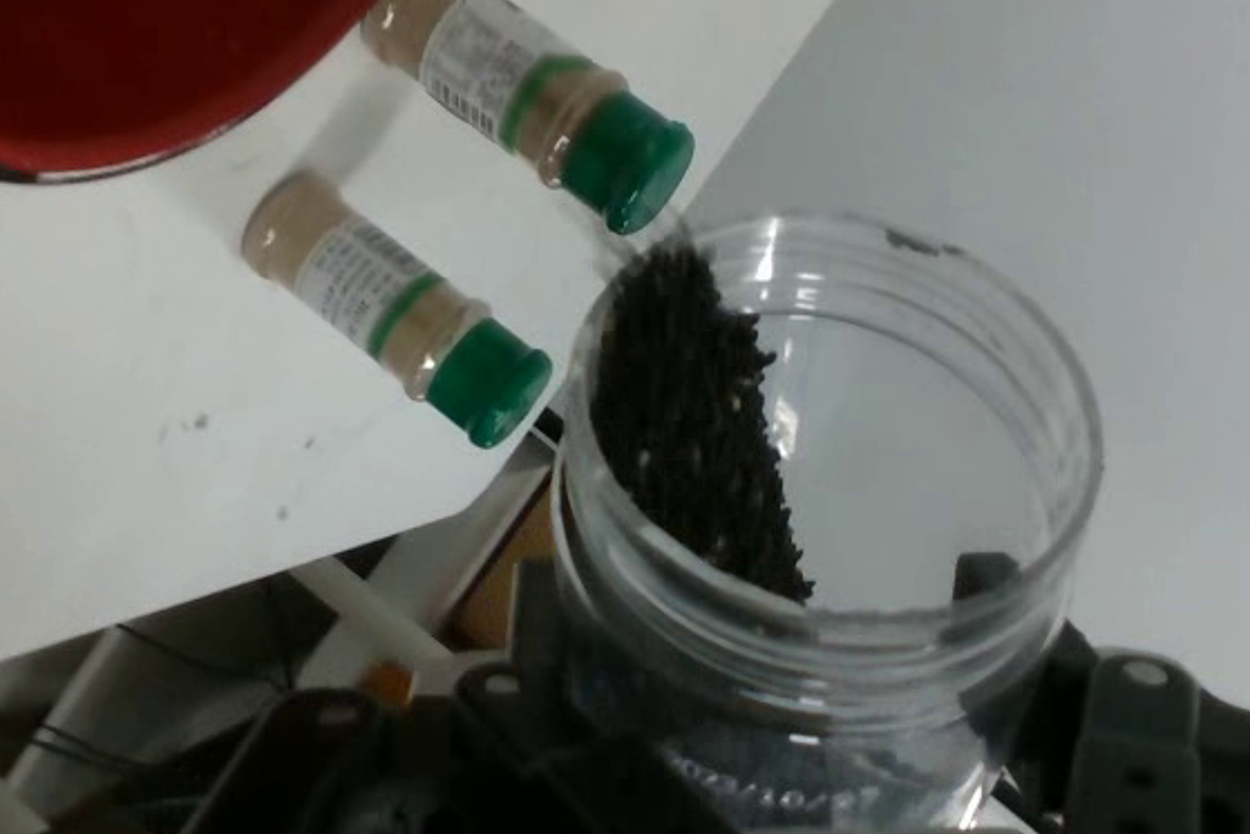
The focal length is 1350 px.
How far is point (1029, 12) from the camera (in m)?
0.894
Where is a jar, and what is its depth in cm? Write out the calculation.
Location: (479, 54)
Endpoints: (493, 139), (566, 43)
Span in pixels = √((566 − 493)² + (139 − 43)²) = 121 px
Physical span ≈ 3.4 cm
Depth = focal length × physical span / span in pixels = 1350 × 3.4 / 121 = 37.9 cm
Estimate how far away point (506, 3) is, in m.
0.392
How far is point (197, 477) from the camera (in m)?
0.514
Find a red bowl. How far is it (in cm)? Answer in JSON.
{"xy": [16, 48], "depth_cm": 24.1}
